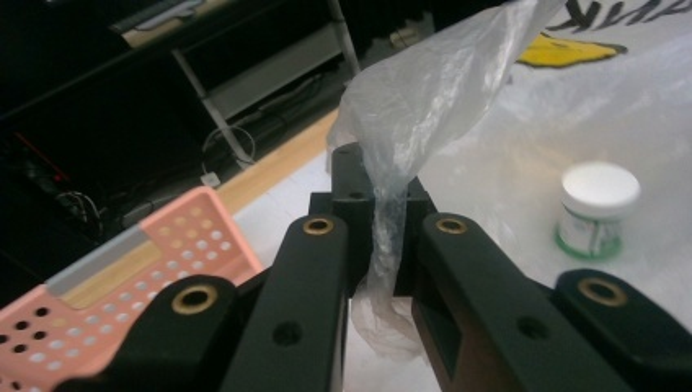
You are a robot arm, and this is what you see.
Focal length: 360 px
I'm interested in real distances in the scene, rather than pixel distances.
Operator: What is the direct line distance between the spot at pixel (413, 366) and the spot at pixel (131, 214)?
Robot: 71.6 inches
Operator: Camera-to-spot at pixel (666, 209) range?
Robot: 9.9 inches
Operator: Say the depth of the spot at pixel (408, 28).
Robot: 90.7 inches
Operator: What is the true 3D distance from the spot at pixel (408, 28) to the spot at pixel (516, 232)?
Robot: 91.6 inches
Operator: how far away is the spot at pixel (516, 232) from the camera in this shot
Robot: 11.2 inches
